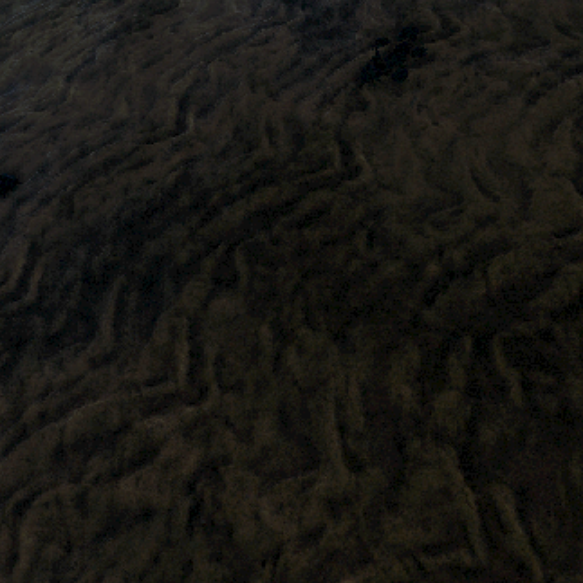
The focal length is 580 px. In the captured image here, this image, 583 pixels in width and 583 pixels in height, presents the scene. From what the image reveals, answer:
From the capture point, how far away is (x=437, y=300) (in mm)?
2547

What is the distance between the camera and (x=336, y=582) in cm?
211

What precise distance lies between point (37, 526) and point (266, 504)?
0.95 meters

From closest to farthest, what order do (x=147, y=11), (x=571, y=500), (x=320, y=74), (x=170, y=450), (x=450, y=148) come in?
(x=571, y=500) → (x=170, y=450) → (x=450, y=148) → (x=320, y=74) → (x=147, y=11)

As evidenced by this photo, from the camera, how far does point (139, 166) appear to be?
382 cm

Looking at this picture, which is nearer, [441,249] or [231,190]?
[441,249]

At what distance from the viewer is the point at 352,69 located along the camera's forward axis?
3.71m

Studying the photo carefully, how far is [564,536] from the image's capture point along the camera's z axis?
1.96 metres

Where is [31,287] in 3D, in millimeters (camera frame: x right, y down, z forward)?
(-1434, -54, 3415)

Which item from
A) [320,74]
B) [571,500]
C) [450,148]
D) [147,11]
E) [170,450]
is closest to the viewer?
[571,500]

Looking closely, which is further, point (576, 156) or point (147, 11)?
point (147, 11)

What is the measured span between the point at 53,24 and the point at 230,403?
16.0 feet

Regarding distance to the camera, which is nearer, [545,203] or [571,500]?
[571,500]

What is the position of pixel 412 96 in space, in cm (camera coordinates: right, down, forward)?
(75, -121, 337)

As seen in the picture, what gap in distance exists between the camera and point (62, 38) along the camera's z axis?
542cm

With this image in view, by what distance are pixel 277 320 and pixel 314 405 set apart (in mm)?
480

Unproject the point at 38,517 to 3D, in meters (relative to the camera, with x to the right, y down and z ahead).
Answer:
(-0.99, 0.86, 2.60)

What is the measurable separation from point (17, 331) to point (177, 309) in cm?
93

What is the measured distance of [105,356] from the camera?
118 inches

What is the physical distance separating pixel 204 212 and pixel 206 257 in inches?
13.6

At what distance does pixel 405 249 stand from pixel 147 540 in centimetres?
158

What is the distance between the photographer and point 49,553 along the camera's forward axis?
98.4 inches

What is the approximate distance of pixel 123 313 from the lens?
3133 mm
